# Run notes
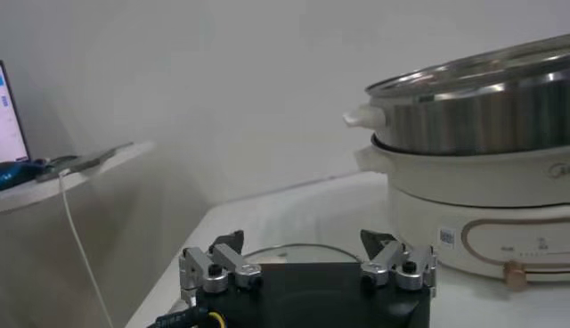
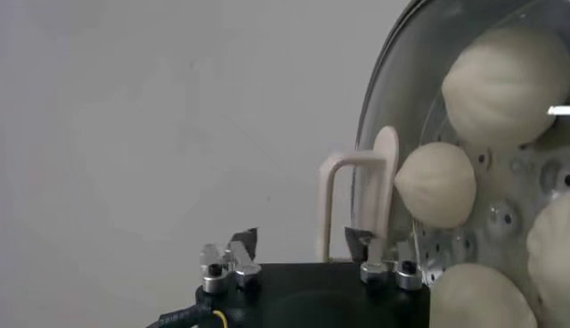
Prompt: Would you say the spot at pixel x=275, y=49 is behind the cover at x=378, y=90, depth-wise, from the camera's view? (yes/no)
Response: Yes.

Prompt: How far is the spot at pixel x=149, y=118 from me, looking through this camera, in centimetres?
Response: 49.6 cm.

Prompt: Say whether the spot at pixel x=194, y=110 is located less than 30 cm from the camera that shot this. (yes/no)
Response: No.

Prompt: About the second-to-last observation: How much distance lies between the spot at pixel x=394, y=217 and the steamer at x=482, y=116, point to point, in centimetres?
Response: 18.6 cm.

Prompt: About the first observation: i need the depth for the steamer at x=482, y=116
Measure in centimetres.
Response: 25.2 cm.

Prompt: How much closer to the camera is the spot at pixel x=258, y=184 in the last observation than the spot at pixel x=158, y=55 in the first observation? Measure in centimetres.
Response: 16.0 cm.

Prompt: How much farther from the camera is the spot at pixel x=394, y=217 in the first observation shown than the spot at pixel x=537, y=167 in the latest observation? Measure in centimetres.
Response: 21.6 cm.

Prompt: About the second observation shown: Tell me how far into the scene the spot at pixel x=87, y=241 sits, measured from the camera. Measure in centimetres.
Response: 52.7 cm.

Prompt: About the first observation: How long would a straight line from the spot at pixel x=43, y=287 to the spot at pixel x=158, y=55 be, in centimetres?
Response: 78.7 cm.

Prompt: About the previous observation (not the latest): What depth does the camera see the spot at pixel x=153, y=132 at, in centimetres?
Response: 73.3 cm.

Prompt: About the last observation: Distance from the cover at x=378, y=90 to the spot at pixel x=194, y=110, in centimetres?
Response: 32.5 cm.

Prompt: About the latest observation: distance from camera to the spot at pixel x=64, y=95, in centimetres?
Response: 48.3 cm.

